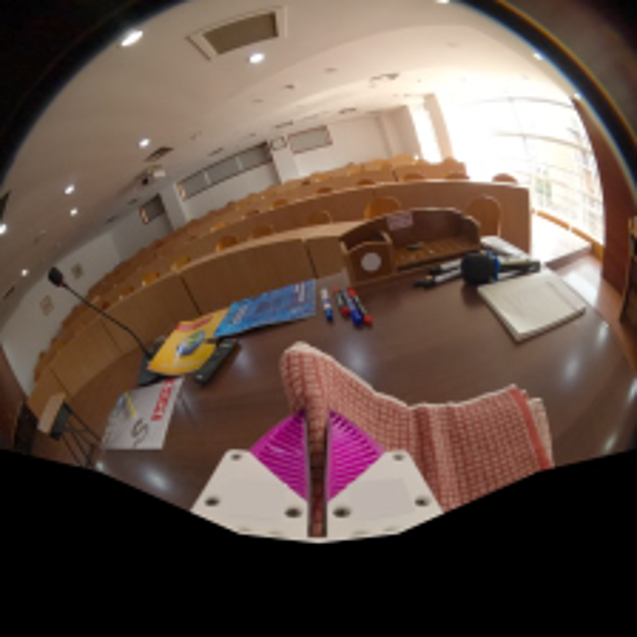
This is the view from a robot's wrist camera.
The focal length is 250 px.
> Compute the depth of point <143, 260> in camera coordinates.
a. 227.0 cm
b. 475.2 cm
b
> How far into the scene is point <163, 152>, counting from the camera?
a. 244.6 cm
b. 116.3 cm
a
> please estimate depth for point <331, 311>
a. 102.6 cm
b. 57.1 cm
b
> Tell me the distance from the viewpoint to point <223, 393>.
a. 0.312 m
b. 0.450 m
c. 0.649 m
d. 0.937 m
b
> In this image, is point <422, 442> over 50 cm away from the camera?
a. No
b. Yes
a
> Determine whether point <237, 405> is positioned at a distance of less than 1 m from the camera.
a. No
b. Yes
b
